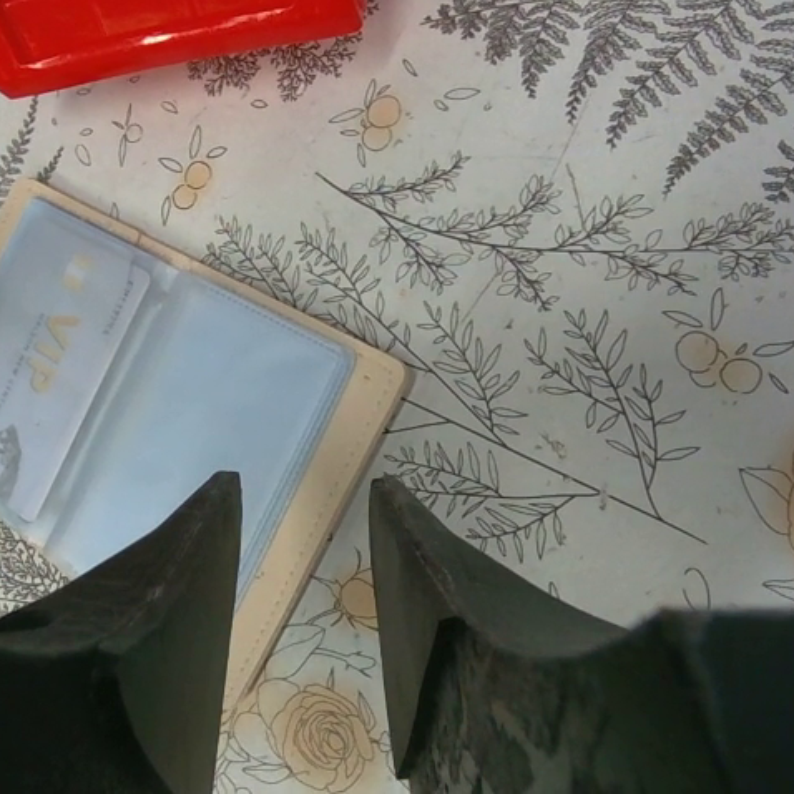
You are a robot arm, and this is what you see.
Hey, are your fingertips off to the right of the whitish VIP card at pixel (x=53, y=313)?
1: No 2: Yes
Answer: 2
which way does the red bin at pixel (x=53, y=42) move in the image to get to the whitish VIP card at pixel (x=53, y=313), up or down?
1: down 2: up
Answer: 1
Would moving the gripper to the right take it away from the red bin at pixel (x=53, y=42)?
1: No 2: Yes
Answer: 2
